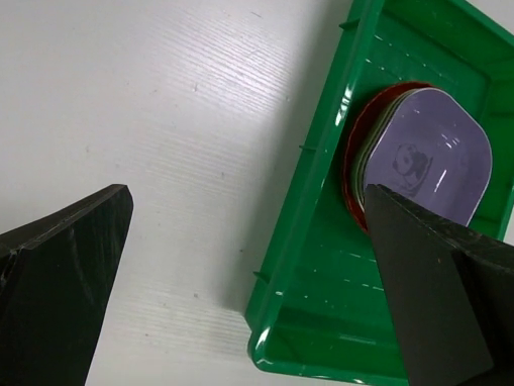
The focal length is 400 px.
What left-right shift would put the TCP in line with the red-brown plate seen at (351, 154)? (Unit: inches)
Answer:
right 4
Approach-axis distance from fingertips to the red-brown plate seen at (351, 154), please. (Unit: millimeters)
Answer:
148
